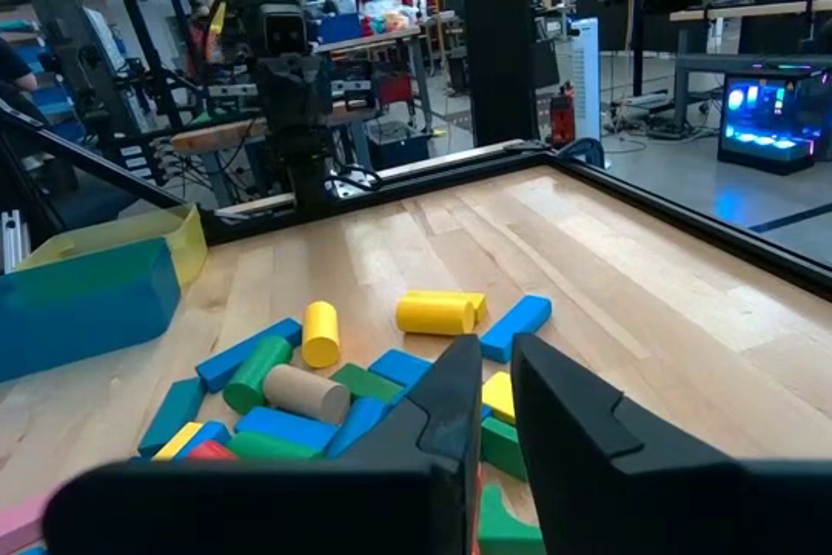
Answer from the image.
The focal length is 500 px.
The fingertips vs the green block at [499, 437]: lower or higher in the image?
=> Higher.
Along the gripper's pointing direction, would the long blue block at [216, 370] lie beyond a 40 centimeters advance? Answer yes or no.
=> No.
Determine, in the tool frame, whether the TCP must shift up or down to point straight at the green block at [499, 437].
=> Down.
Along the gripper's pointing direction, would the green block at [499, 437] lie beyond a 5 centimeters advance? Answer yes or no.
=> Yes.
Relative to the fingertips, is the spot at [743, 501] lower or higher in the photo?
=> Lower.
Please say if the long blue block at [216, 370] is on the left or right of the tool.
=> Left.
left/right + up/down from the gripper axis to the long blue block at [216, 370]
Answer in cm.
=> 19.3 centimeters to the left, then 15.5 centimeters down.
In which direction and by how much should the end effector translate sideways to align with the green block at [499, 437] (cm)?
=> 2.1 centimeters to the right.
